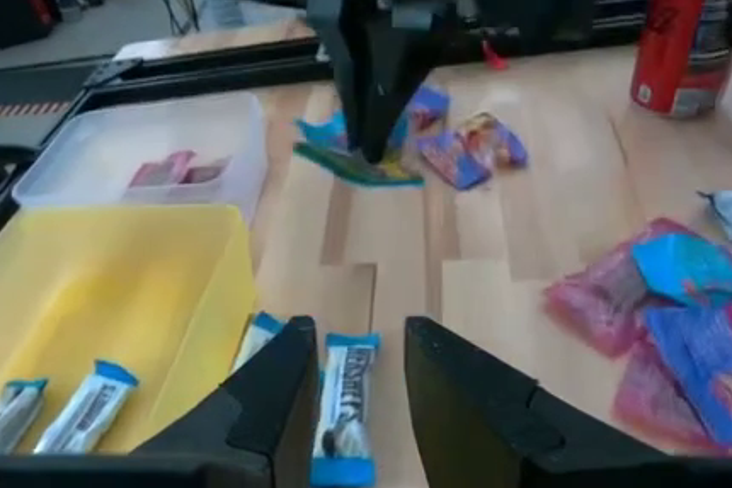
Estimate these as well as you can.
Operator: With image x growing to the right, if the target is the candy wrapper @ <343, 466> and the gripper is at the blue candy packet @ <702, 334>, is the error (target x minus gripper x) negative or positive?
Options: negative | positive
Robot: negative
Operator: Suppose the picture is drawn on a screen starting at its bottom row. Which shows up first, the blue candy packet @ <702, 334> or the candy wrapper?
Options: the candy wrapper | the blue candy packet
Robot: the candy wrapper
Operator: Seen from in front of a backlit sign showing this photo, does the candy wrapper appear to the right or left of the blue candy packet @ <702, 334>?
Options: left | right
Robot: left
